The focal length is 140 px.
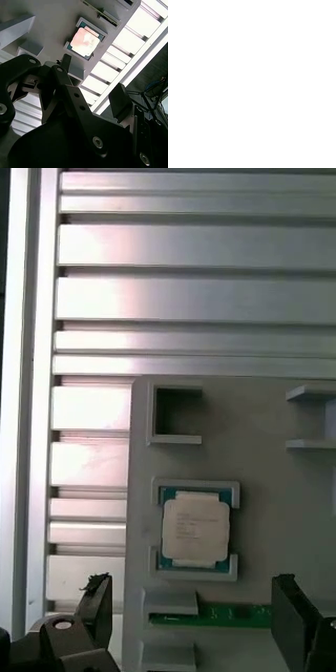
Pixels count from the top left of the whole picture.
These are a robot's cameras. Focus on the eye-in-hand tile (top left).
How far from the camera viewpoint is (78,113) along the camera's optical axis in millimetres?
75

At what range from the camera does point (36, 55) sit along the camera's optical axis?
23.7cm

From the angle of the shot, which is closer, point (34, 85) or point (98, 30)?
point (34, 85)

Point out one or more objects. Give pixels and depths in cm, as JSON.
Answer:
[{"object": "cpu", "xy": [84, 41], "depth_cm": 24.6}]

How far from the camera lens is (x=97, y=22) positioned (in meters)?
0.241

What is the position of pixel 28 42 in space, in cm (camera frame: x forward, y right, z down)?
(25.7, -10.3, -7.7)

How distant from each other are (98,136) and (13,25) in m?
0.174

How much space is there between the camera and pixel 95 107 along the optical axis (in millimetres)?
362

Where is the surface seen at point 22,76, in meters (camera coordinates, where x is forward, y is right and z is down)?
(0.091, -0.040, -0.005)

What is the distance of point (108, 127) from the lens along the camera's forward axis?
0.083 m

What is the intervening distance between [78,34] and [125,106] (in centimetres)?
16.2

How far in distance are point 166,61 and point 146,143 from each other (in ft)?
4.315

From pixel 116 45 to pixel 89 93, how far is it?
13.1 centimetres

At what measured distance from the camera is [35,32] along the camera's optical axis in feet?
0.834

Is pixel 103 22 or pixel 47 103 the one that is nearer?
pixel 47 103

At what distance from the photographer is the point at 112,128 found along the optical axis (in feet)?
0.277

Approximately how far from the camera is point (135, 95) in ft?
4.243

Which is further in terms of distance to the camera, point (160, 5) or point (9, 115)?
point (160, 5)
